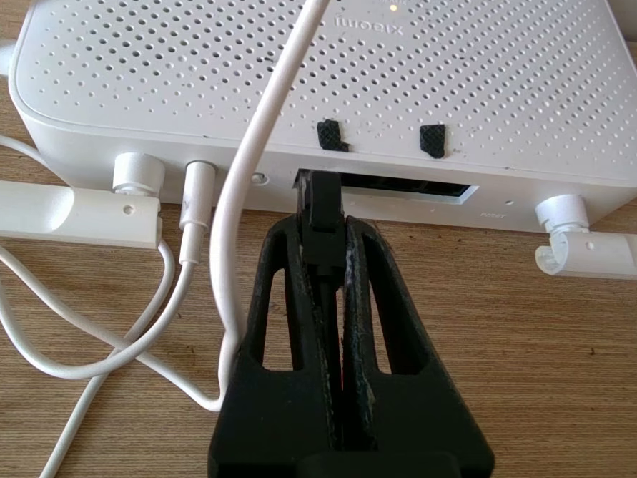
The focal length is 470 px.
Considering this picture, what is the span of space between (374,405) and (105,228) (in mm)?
89

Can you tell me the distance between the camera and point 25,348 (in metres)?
0.119

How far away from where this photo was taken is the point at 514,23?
17.6cm

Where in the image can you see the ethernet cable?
[320, 203]

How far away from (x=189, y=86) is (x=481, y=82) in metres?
0.096

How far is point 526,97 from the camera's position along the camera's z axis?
0.162 metres

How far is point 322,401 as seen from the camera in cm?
7.8

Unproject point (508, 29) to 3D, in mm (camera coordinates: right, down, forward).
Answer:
(68, -75, 174)

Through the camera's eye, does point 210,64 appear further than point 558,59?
No

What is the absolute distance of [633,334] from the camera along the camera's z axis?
176mm

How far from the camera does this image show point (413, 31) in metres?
0.164

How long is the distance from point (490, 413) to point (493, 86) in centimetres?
10.8

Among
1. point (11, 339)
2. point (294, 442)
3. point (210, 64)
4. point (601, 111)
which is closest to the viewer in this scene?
point (294, 442)

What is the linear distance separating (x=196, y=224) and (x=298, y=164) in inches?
1.40

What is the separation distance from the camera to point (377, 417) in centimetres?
7.5

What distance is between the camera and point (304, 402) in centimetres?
7.7

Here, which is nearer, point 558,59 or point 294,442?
point 294,442

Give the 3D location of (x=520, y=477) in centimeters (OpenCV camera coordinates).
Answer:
(6.1, 7.3, 14.4)
